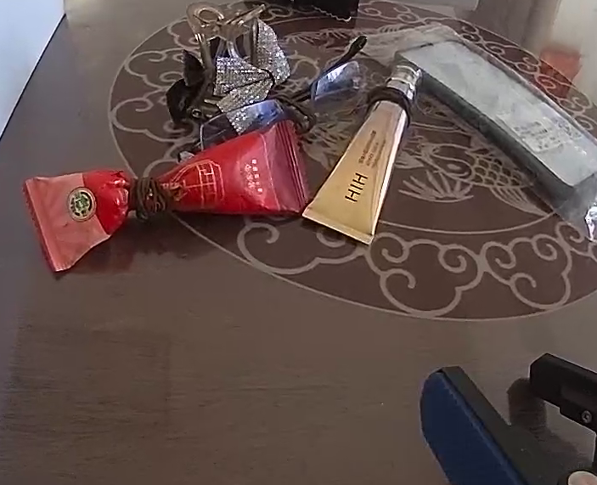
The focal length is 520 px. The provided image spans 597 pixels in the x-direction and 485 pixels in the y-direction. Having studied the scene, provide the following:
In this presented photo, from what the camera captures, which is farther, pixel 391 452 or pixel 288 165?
pixel 288 165

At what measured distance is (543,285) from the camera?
0.235 m

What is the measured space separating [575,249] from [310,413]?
173 mm

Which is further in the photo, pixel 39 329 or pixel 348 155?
pixel 348 155

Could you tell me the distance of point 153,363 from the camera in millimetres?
184

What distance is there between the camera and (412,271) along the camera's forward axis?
23.1cm

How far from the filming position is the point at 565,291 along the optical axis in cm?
23.5

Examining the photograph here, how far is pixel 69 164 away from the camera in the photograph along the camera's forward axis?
9.74 inches

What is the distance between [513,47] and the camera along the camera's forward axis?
1.361 ft

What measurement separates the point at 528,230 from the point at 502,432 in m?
0.195

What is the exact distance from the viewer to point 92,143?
260mm

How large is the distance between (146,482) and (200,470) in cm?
1.9

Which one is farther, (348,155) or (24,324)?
(348,155)

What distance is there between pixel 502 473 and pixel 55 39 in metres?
0.381

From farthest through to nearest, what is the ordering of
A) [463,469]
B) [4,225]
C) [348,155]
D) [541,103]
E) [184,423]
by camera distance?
1. [541,103]
2. [348,155]
3. [4,225]
4. [184,423]
5. [463,469]

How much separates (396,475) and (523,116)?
9.55 inches

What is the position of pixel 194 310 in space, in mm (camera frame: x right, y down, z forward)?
(-40, 27, 202)

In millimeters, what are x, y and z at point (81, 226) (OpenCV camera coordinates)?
(-89, -6, 203)

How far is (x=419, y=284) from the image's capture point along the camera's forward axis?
226mm

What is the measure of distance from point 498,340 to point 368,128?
0.415 feet

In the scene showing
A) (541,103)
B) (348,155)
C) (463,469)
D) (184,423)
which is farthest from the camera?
(541,103)

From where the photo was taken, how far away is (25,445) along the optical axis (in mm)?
153

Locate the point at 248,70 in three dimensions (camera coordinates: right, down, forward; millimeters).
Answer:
(-25, -92, 269)
